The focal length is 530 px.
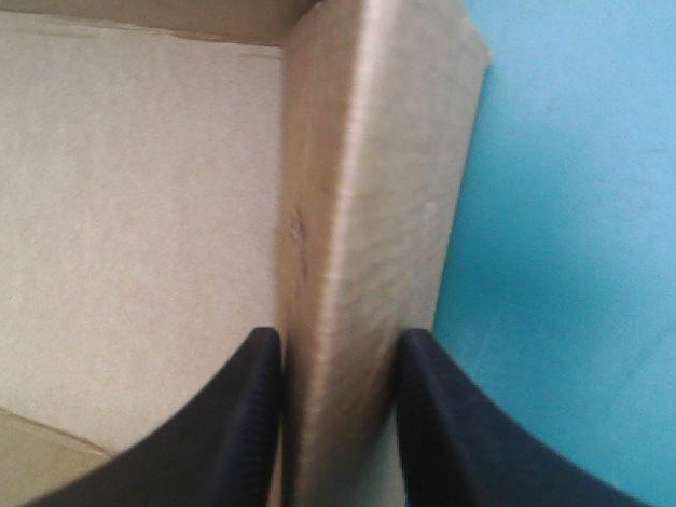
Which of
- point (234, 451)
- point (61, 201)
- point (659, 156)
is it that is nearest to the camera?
point (234, 451)

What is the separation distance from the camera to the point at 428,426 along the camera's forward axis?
93mm

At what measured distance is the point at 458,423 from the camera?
8.3cm

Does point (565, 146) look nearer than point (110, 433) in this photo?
Yes

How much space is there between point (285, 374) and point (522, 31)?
12.4 centimetres

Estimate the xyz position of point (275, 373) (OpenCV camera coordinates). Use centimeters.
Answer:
(-1.3, 2.4, 10.9)

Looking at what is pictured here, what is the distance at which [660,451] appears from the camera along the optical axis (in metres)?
0.17

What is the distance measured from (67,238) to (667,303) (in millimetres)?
220

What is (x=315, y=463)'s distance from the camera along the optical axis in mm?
99

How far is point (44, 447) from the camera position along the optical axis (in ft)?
0.83

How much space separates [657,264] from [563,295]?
0.091ft

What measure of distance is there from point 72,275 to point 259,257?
0.09 metres

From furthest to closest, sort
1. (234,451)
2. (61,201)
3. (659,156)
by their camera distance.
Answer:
1. (61,201)
2. (659,156)
3. (234,451)

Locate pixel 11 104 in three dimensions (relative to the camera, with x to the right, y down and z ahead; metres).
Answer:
(-0.132, -0.060, 0.213)

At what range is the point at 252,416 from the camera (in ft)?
0.29

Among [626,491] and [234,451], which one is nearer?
[234,451]

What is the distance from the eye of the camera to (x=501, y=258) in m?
0.17

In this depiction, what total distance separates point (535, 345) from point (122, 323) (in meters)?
0.16

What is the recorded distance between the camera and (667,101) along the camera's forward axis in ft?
0.51

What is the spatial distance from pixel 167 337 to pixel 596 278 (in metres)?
0.16

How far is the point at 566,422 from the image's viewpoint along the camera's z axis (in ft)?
0.58

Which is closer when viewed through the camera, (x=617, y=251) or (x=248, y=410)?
(x=248, y=410)

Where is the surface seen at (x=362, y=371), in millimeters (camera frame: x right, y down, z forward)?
(5, 23, 107)
